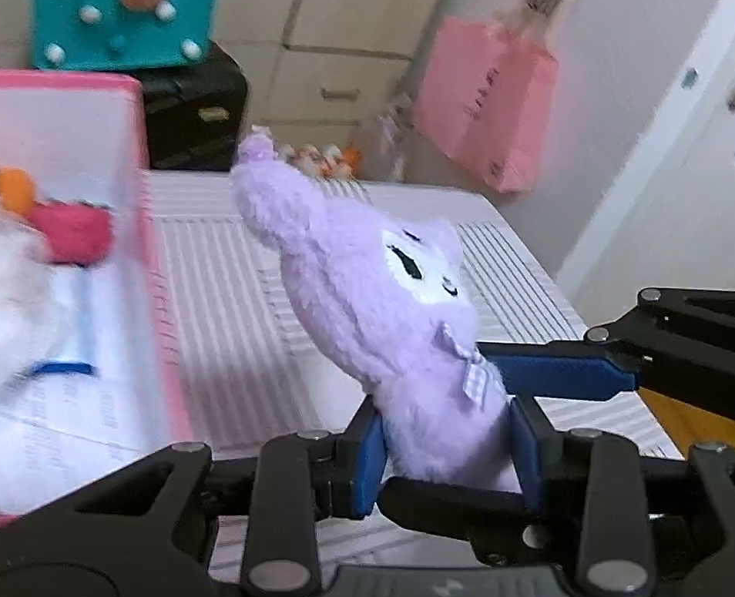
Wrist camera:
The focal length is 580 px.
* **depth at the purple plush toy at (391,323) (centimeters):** 14.9
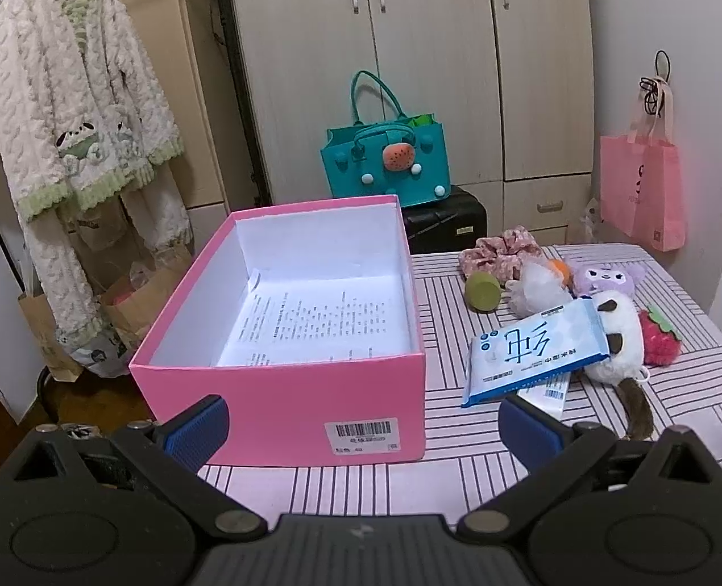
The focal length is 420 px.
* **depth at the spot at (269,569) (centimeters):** 4.7
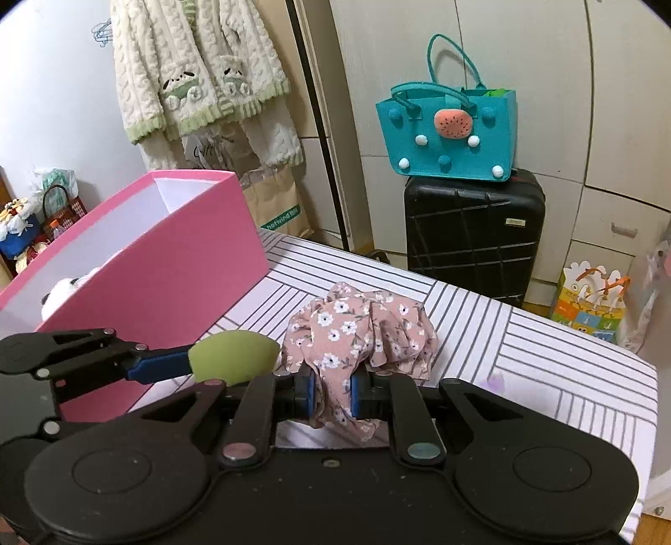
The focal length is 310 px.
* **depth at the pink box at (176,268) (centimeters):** 22.2
